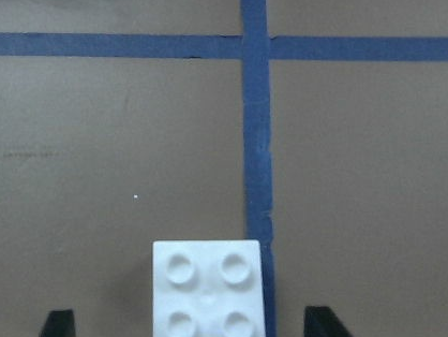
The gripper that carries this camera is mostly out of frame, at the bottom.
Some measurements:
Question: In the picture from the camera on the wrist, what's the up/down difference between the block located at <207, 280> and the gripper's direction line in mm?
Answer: Moving 22 mm up aligns it.

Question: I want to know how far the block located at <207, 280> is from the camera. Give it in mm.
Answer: The block located at <207, 280> sits about 146 mm away.

